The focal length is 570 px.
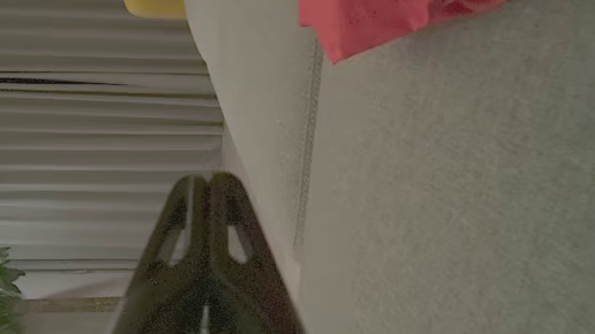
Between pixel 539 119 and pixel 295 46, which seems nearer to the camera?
pixel 539 119

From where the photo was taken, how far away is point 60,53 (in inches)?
136.59

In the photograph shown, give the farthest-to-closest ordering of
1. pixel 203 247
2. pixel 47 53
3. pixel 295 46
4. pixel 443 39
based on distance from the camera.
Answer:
pixel 47 53, pixel 295 46, pixel 443 39, pixel 203 247

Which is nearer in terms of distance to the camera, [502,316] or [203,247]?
[203,247]

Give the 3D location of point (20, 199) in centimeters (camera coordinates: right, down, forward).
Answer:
(-196.2, 23.9, 378.5)

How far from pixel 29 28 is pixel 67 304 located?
5.821 ft

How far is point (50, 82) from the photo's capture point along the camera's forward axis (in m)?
3.522

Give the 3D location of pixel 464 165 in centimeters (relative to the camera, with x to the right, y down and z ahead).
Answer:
(5.8, -0.1, 21.4)

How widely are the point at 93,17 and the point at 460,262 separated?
3623 millimetres

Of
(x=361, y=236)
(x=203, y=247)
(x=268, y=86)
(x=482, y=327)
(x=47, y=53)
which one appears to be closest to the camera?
(x=203, y=247)

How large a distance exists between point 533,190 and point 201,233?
0.416 feet

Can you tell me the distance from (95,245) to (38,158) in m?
0.784

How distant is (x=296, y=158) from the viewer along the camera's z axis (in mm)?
619

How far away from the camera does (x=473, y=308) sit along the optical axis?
0.684 feet

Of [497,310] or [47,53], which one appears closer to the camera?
[497,310]

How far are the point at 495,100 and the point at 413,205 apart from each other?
0.065 meters

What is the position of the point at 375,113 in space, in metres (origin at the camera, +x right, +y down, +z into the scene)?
(0.037, -0.027, 0.289)

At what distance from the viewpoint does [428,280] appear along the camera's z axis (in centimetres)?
23.6

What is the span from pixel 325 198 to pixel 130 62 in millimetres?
3475

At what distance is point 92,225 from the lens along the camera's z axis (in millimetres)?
3970

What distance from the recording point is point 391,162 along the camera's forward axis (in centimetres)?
26.8

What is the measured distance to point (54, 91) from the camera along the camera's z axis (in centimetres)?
355.5

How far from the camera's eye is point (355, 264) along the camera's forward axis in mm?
309
